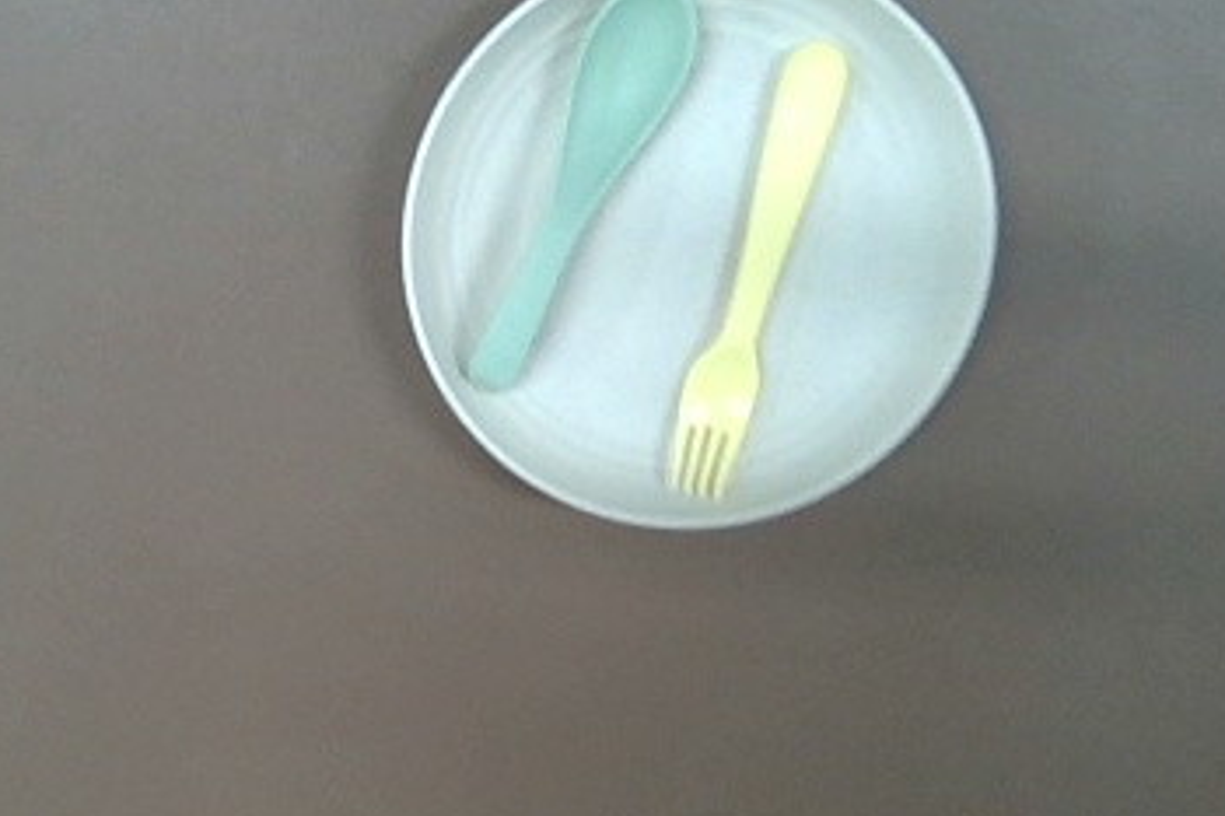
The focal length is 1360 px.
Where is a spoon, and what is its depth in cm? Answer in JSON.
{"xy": [638, 50], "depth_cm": 44.9}
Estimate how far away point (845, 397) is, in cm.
48.9
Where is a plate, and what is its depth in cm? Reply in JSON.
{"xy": [880, 295], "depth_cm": 48.0}
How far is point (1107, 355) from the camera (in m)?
0.485
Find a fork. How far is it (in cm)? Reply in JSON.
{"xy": [810, 85], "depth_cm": 45.6}
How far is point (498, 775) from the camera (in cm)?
54.1
